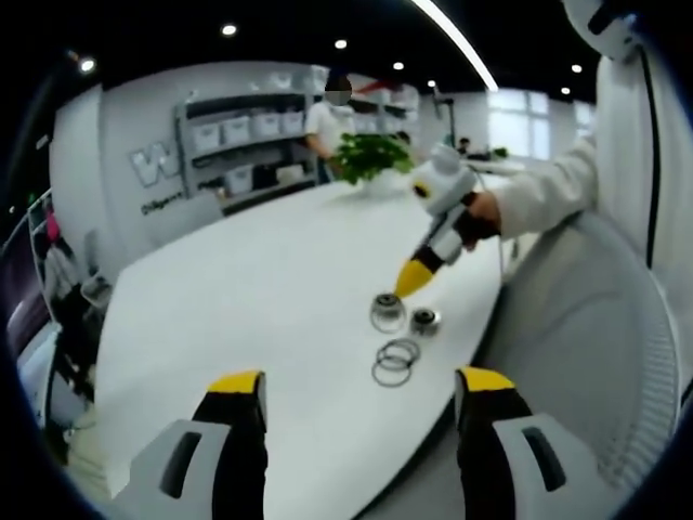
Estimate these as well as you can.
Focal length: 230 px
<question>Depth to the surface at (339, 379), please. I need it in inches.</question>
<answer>9.5 in</answer>
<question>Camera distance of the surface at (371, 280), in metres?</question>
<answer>0.417 m</answer>
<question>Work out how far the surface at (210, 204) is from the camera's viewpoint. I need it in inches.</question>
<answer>42.2 in</answer>
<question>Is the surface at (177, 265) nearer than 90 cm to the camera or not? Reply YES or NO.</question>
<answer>YES</answer>
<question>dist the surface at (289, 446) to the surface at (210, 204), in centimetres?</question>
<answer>128.0 cm</answer>
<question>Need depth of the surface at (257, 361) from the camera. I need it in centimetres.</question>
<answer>26.9 cm</answer>
